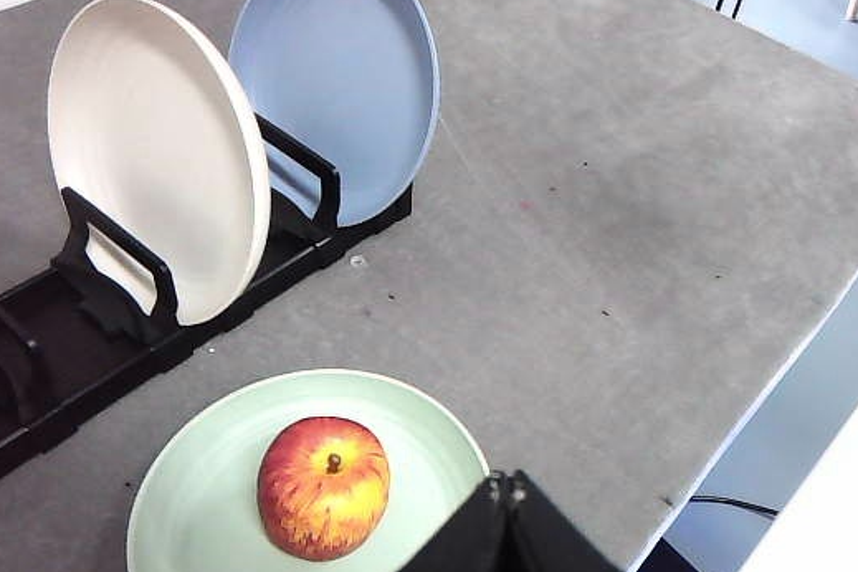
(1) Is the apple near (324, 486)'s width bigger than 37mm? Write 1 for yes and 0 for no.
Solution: 1
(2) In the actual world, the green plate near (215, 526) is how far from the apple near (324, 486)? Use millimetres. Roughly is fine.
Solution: 88mm
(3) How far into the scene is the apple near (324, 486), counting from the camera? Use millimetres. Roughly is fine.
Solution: 392mm
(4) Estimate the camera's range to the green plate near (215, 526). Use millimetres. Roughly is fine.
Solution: 433mm
